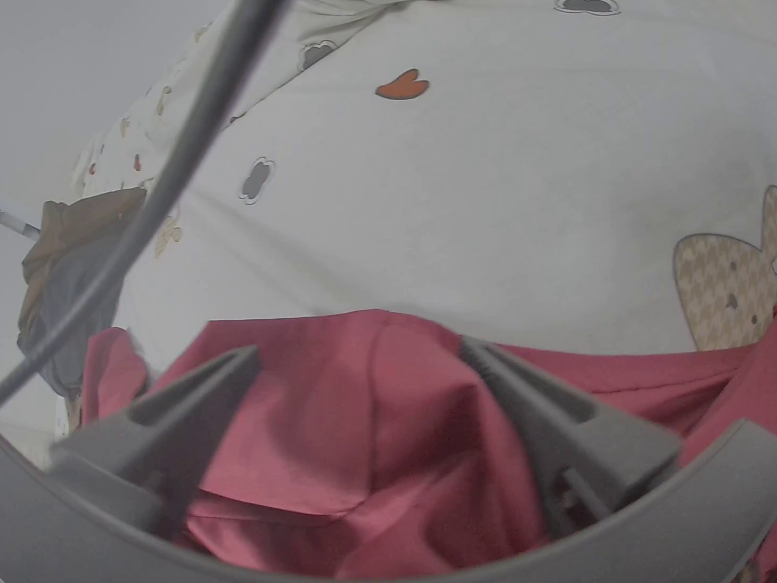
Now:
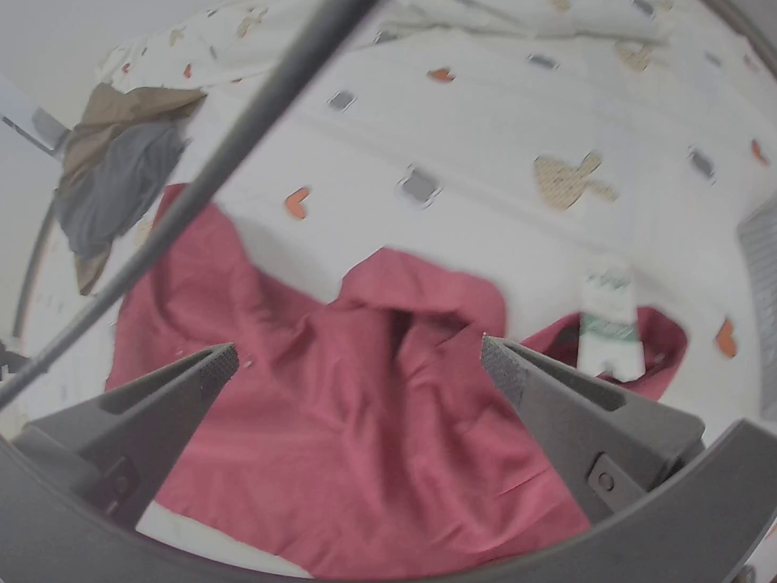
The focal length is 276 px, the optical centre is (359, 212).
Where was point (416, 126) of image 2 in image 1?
[368, 216]
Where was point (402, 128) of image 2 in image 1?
[342, 226]
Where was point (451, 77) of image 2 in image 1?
[422, 86]
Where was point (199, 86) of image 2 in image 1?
[142, 181]
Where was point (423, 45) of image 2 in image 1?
[369, 46]
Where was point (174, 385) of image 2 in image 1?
on the gripper
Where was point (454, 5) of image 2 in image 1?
out of view
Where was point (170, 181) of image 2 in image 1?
[115, 315]
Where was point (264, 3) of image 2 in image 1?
[180, 64]
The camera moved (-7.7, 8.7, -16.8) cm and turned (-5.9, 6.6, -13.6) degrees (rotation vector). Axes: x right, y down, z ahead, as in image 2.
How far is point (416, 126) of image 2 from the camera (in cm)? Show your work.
In image 1: (368, 216)
Lens distortion: small
Corrected for the turn = (368, 216) rotated by (5.9, -6.6, 13.6) degrees = (339, 186)
Shift in x = 339 − 416 = -77 px
Pixels from centre = 339 − 359 = -20 px
Depth = (focal length × move right − pixels from centre × move ahead) / shift = (276 × (-7.7) − (-20) × (-16.8)) / (-77) = (-2125.2 − 336) / (-77) = -2461.2 / (-77) = 32.0 cm
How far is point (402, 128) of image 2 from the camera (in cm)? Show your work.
In image 1: (342, 226)
Lens distortion: small
Corrected for the turn = (342, 226) rotated by (5.9, -6.6, 13.6) degrees = (310, 190)
Shift in x = 310 − 402 = -92 px
Pixels from centre = 310 − 359 = -49 px
Depth = (focal length × move right − pixels from centre × move ahead) / shift = (276 × (-7.7) − (-49) × (-16.8)) / (-92) = (-2125.2 − 823.2) / (-92) = -2948.4 / (-92) = 32.0 cm
